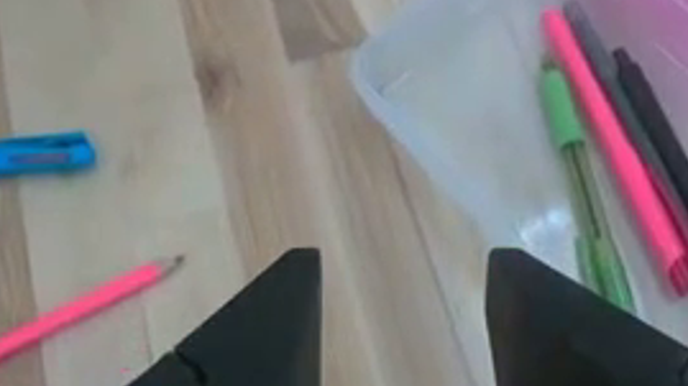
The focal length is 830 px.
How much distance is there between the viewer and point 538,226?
352 mm

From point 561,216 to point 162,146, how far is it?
177 millimetres

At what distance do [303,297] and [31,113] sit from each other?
1.063ft

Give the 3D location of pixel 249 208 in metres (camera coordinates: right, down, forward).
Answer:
(-0.041, 0.006, 0.361)

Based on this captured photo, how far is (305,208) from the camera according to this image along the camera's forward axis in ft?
1.18

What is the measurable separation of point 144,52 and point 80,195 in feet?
0.25

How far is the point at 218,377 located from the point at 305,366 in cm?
1.6

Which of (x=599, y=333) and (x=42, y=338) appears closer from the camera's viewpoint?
(x=599, y=333)

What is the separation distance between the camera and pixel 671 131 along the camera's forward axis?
1.165ft

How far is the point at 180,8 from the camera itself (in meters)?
0.40

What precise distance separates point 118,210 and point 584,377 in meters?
0.31

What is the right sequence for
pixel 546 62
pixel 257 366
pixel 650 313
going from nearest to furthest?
pixel 257 366 < pixel 650 313 < pixel 546 62

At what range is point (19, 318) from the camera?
34.6 centimetres

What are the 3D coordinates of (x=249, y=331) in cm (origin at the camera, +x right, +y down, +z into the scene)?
(-0.9, 1.3, 8.0)

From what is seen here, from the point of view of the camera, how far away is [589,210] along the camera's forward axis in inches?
13.82

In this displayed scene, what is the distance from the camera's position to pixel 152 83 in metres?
0.38

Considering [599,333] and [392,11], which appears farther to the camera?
[392,11]

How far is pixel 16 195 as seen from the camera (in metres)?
0.36

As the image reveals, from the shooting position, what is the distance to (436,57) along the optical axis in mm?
378

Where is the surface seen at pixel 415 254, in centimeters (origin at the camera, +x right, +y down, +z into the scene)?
(3.0, 2.5, 35.3)

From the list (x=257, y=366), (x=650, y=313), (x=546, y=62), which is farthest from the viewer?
(x=546, y=62)

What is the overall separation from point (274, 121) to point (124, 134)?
0.225ft

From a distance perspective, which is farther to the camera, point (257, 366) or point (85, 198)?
point (85, 198)
